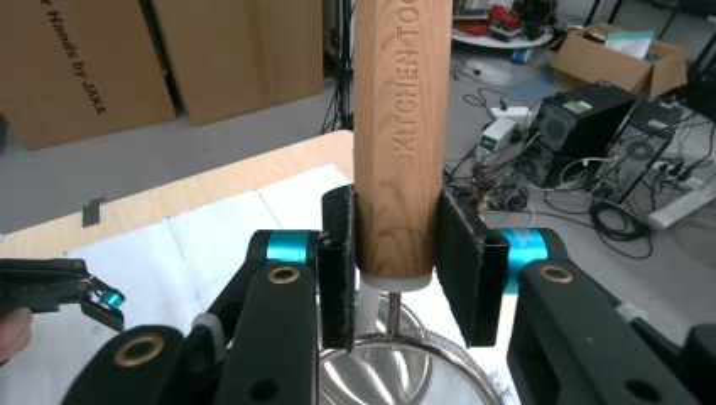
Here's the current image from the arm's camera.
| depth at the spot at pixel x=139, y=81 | 1.643 metres. |
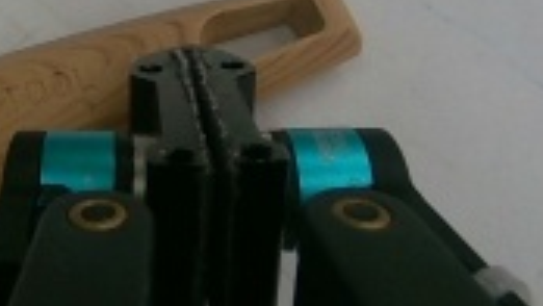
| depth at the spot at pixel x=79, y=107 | 0.090 metres. |
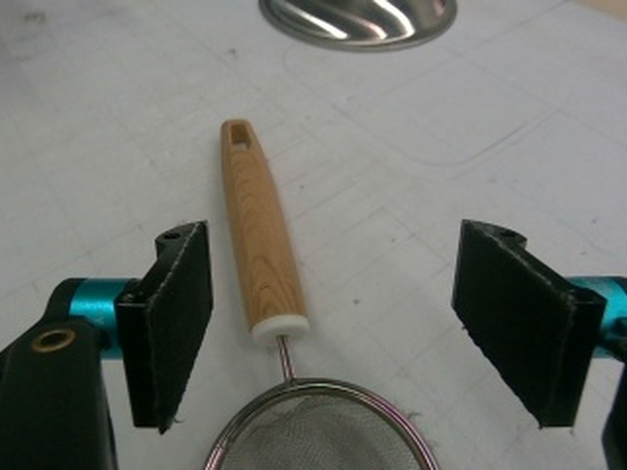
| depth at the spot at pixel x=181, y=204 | 0.196 metres. |
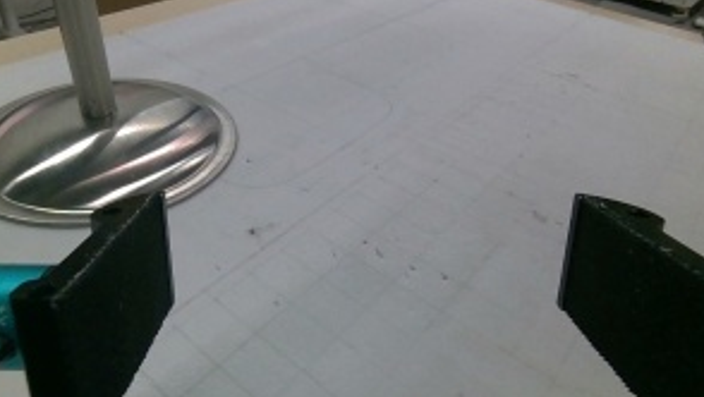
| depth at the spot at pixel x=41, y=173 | 0.248 metres. |
